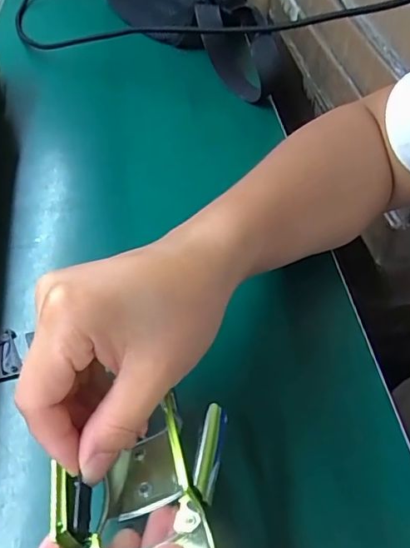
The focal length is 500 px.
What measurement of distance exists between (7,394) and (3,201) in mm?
171

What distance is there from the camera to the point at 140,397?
186 millimetres

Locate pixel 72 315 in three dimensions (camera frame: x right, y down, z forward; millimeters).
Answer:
(-47, 15, 172)

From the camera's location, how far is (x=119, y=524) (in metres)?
0.20

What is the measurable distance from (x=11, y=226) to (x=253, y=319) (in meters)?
0.19

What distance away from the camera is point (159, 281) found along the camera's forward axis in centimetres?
19.0

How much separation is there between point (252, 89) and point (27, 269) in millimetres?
266

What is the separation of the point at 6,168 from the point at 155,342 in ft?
0.96

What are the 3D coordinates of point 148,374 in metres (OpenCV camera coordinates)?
(-0.022, 0.038, 0.187)

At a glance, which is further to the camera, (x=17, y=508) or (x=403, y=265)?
(x=403, y=265)

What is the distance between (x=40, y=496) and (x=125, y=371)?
0.321 feet

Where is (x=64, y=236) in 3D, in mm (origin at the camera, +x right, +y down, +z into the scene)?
(-104, -27, 359)

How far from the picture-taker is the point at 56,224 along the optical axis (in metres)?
0.36

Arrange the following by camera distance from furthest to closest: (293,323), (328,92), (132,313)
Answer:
(328,92) > (293,323) > (132,313)

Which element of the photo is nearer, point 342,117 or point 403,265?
point 342,117

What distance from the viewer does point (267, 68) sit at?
0.44 metres

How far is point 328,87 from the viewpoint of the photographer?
22.37 inches

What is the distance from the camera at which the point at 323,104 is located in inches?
22.92

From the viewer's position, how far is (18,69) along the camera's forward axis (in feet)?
1.68

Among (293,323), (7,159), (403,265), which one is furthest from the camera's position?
(403,265)

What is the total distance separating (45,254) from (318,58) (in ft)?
1.37

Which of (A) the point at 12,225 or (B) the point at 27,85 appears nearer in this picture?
(A) the point at 12,225

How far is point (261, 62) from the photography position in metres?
0.44
